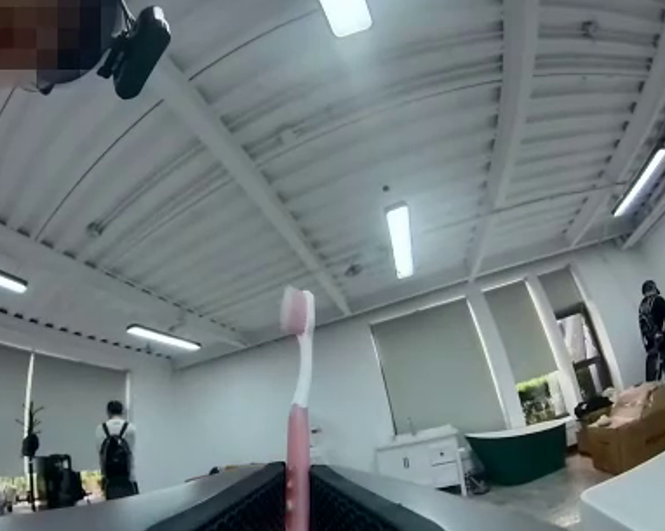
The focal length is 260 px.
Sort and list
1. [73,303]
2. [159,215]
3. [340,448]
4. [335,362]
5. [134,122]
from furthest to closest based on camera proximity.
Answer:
1. [335,362]
2. [340,448]
3. [73,303]
4. [159,215]
5. [134,122]

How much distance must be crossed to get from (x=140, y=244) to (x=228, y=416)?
10.836 feet

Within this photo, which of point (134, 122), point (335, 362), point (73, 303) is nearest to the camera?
point (134, 122)

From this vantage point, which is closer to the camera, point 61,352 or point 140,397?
point 61,352

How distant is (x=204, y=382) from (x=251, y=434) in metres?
1.439

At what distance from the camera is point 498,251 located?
3.630 metres

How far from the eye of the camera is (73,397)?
2.500 meters

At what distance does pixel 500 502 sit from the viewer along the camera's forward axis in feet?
5.590

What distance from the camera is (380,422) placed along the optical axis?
3.281 meters

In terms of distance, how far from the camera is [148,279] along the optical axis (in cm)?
246.3

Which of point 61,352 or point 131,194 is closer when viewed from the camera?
point 131,194

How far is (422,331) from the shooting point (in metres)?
3.815

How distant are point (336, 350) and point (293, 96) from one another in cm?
340.4

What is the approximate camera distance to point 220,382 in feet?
13.561

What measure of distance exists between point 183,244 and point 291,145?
1328mm

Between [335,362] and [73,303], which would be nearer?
[73,303]

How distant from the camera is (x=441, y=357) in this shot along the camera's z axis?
3552 mm

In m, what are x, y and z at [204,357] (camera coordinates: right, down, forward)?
(-2.415, 1.665, 4.342)

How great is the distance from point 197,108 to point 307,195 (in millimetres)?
1090

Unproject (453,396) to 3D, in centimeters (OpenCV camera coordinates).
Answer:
(175.3, 172.5, 324.0)

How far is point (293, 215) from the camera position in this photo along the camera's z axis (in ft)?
7.709

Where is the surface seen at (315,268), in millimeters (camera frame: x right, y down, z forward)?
(-173, 34, 2815)

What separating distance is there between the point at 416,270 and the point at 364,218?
4.782 ft
